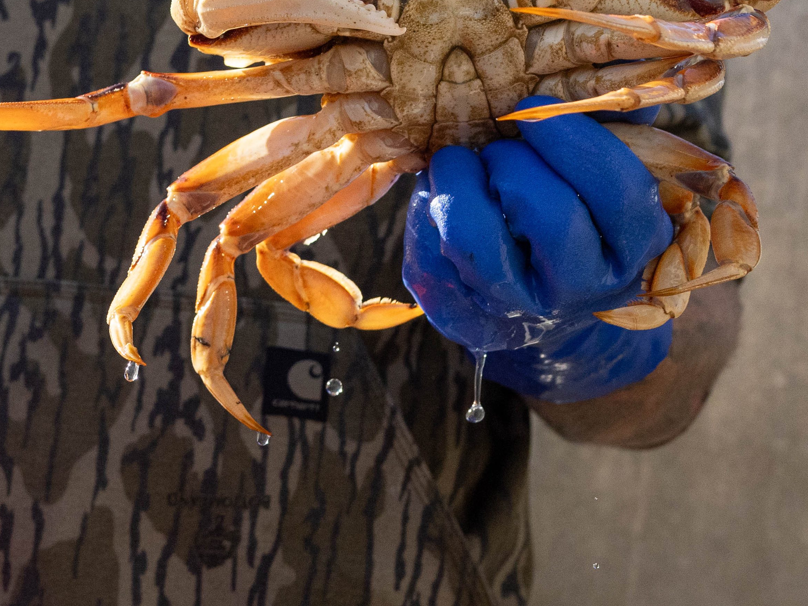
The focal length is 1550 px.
Which sits in front relative to the camera, the spot at pixel [75, 319] or the blue rubber glove?
1. the spot at pixel [75, 319] 2. the blue rubber glove
Answer:
2. the blue rubber glove
Looking at this photo, what's the depth of the spot at pixel [636, 300]?
1. 13.5in 2. 97.5in 3. 26.1in 4. 50.4in
Answer:
3. 26.1in
What depth does the camera see the spot at pixel [183, 195] at?
1. 26.0in 2. 12.6in
Answer:
1. 26.0in
Determine whether the spot at pixel [163, 86] is located at a distance greater than 10in from the camera.
1. No 2. Yes
Answer:
2. Yes
Please give distance of the blue rubber glove at pixel [541, 256] from the spot at pixel [183, 195].
1. 3.1in 2. 6.1in
Answer:
2. 6.1in
